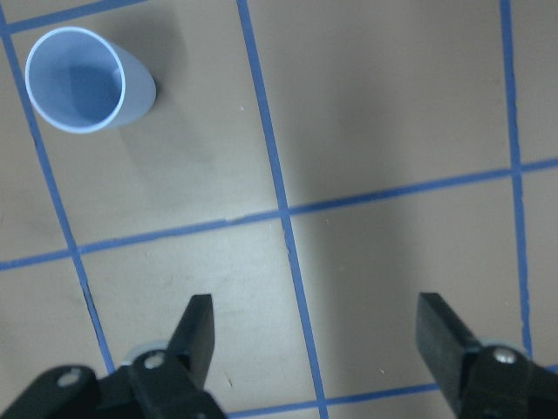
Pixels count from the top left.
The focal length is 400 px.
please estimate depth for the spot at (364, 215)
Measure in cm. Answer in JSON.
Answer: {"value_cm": 44.8}
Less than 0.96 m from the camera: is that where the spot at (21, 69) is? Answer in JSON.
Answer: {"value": true}
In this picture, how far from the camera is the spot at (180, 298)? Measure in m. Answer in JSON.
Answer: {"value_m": 0.469}
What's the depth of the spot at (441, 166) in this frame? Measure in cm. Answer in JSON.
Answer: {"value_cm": 43.8}
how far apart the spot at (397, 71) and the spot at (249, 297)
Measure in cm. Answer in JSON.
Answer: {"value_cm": 29.7}
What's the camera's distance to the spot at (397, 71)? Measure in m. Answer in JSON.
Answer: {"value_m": 0.427}
